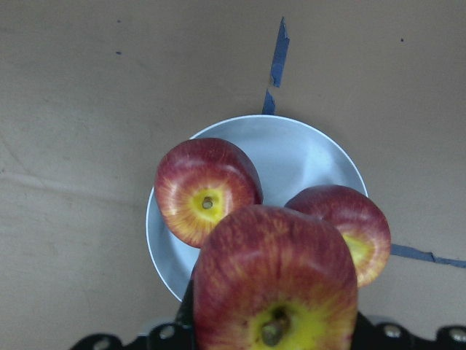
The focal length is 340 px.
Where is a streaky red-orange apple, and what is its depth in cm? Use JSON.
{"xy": [275, 282], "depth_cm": 10.7}
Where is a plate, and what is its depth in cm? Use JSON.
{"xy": [293, 156], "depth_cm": 27.8}
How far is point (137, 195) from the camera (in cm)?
28.8
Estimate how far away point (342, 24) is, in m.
0.266
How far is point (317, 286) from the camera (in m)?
0.108
